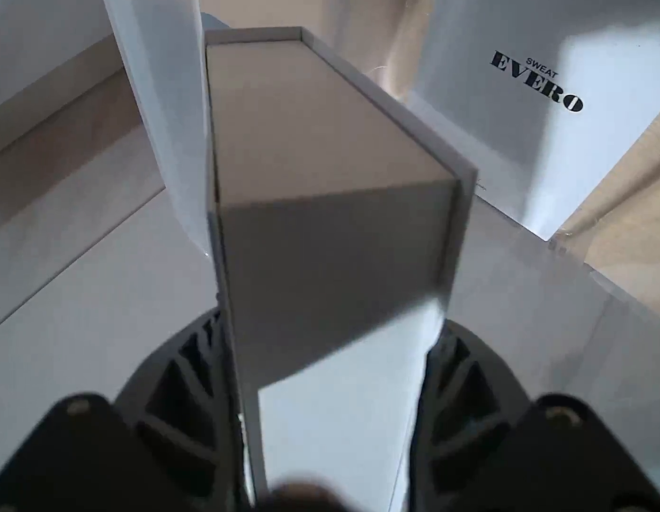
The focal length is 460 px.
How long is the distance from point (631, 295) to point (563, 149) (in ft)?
0.618

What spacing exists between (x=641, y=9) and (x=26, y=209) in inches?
73.17

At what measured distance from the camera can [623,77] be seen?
0.799 feet

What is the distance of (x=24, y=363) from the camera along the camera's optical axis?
1.150m

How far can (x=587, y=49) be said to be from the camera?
0.809ft

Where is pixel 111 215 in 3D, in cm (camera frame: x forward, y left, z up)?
(157.5, 76.4, 13.0)

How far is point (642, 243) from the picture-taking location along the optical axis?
1.171 feet

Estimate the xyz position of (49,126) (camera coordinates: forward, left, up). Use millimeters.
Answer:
(1743, 1145, 505)

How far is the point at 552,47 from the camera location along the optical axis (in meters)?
0.260

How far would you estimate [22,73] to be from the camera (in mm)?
1614

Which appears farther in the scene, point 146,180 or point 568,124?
point 146,180

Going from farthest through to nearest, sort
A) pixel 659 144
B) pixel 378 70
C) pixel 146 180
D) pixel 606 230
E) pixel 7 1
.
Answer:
pixel 7 1 > pixel 146 180 > pixel 378 70 > pixel 606 230 > pixel 659 144

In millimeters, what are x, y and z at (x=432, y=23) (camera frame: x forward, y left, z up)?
(310, -74, 165)

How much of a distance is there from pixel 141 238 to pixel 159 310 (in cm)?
23.2

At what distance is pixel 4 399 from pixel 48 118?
117.7 centimetres

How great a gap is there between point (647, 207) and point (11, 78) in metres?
2.063

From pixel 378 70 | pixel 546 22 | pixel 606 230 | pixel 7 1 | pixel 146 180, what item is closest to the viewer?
pixel 546 22

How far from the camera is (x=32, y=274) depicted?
4.813 feet

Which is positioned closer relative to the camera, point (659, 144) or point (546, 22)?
point (546, 22)

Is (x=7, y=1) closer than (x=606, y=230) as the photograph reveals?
No

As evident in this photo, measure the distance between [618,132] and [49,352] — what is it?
1323 millimetres

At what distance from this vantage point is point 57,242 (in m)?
1.520

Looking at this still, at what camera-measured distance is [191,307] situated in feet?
4.091
